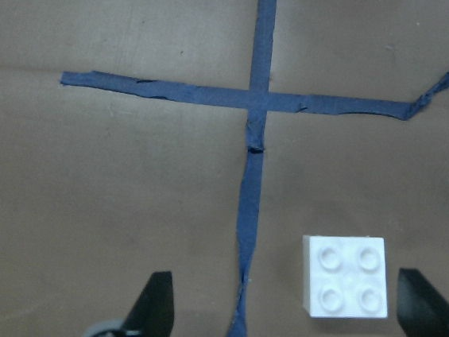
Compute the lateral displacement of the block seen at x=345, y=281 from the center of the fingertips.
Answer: right: 2.6 centimeters
